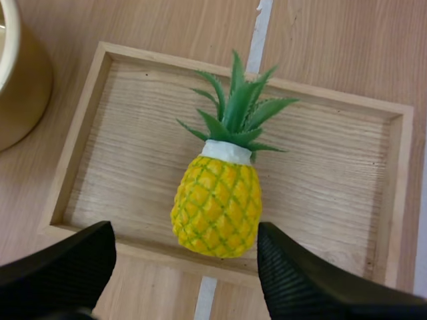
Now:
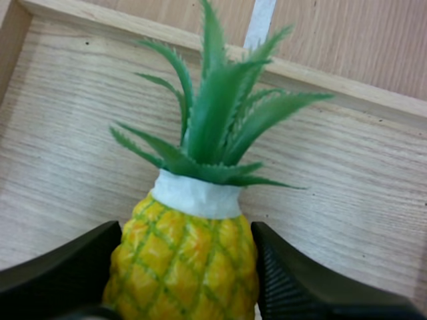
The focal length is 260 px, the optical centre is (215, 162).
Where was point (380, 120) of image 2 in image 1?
[338, 111]
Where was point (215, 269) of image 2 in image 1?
[238, 188]
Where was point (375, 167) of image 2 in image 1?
[337, 140]
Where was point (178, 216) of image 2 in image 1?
[218, 161]
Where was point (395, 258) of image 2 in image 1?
[355, 199]
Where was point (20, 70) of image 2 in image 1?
[105, 94]
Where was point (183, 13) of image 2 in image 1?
[204, 51]
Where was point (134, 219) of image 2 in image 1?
[191, 167]
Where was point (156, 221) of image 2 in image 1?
[206, 164]
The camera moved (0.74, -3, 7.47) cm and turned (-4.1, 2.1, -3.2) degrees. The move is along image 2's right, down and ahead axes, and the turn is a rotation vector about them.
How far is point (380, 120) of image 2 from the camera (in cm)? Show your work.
Match in image 1: (338, 111)
Lens distortion: small
Corrected for the turn = (338, 111) rotated by (4.1, -2.1, 3.2) degrees = (331, 99)
Shift in x = 331 − 380 = -49 px
Pixels from centre = 331 − 215 = 116 px
Depth = (focal length × move right − pixels from centre × move ahead) ÷ shift = (260 × 0.74 − 116 × 7.47) ÷ (-49) = (192.4 − 866.52) ÷ (-49) = -674.12 ÷ (-49) = 13.8 cm
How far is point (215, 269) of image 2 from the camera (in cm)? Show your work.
Match in image 1: (238, 188)
Lens distortion: small
Corrected for the turn = (238, 188) rotated by (4.1, -2.1, 3.2) degrees = (227, 170)
Shift in y = 170 − 269 = -99 px
Pixels from centre = 170 − 162 = 8 px
Depth = (focal length × move down − pixels from centre × move ahead) ÷ shift = (260 × (-3) − 8 × 7.47) ÷ (-99) = (-780 − 59.76) ÷ (-99) = -839.76 ÷ (-99) = 8.5 cm
